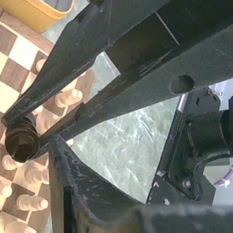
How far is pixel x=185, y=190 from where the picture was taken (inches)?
Estimated at 21.5 inches.
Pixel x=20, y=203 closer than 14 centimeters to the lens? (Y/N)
N.
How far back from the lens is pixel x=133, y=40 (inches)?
Approximately 7.1 inches.
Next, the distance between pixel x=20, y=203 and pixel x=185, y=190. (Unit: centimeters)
Somewhere around 28.7 centimeters.
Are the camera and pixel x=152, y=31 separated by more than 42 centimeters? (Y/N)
N.
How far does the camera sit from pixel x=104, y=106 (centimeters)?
15.8 centimeters or so.
